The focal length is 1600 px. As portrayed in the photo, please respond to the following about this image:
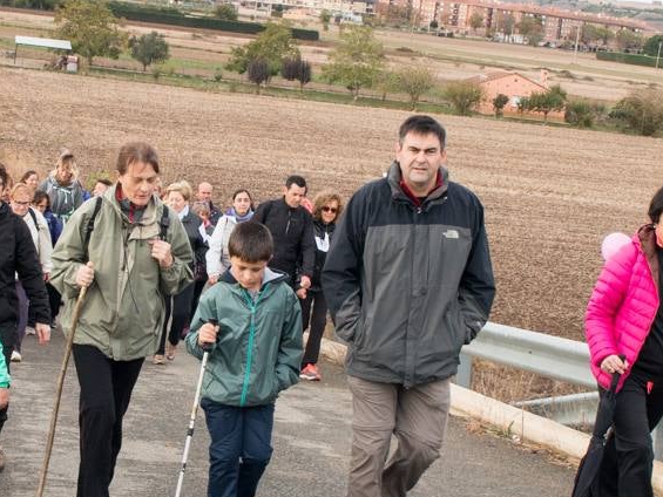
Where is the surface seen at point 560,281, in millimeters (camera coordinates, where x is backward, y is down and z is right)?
(-28718, 592, 4078)

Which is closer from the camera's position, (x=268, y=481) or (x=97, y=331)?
(x=97, y=331)

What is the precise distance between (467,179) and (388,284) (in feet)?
160

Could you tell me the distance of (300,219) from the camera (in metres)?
13.5

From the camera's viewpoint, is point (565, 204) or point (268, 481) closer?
point (268, 481)

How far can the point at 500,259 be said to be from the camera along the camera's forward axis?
105 ft

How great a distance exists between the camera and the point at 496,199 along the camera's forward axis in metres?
49.5

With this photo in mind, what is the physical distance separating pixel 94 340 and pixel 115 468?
1626 mm

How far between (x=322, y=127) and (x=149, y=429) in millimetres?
66794

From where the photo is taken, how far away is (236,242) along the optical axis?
732cm

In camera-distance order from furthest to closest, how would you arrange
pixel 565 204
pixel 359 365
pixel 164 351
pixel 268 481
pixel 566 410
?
pixel 565 204
pixel 164 351
pixel 566 410
pixel 268 481
pixel 359 365

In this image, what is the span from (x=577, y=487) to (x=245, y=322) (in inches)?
66.6

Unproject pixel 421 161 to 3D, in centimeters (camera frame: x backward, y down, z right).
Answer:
(-687, -38, 39)

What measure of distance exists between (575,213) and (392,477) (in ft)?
131

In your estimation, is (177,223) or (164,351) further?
(164,351)

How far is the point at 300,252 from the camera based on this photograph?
13.5 meters

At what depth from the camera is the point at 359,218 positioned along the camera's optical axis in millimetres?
7088

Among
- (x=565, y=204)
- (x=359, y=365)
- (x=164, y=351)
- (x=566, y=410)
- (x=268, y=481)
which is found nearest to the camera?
(x=359, y=365)

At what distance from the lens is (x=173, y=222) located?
24.8 feet

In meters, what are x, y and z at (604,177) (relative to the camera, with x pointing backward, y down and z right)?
(-62.23, -2.76, 10.58)

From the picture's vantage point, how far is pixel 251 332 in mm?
7363

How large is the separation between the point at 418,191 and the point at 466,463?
3249mm

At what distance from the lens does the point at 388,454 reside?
24.8 ft
